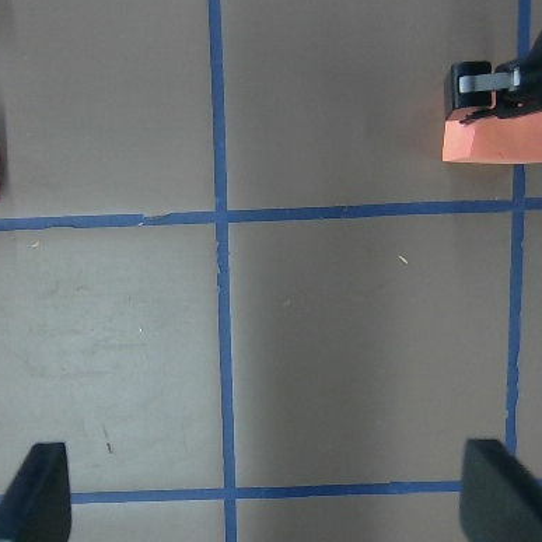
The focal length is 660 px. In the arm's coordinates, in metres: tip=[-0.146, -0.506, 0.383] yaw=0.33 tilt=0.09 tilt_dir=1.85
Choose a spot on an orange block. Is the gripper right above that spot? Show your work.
Orange block: at (521, 140)
Where the gripper would land: (240, 287)
Gap right in the image ≈ 0.199 m
Gap up in the image ≈ 0.107 m
Image right, in the arm's axes = (cos(yaw), sin(yaw)) = (cos(0.33), sin(0.33)) = (0.946, 0.324)
Image up, in the arm's axes = (-sin(yaw), cos(yaw)) = (-0.324, 0.946)
Move = gap right · image right + gap up · image up = 0.199 · (0.946, 0.324) + 0.107 · (-0.324, 0.946) = (0.154, 0.166) m
Goal = tip + move = (-0.146, -0.506) + (0.154, 0.166) = (0.008, -0.340) m
Length of the move = √(0.154² + 0.166²) = 0.226 m
Lined up (within 0.02 m)? 0.226 ≥ 0.02, so no
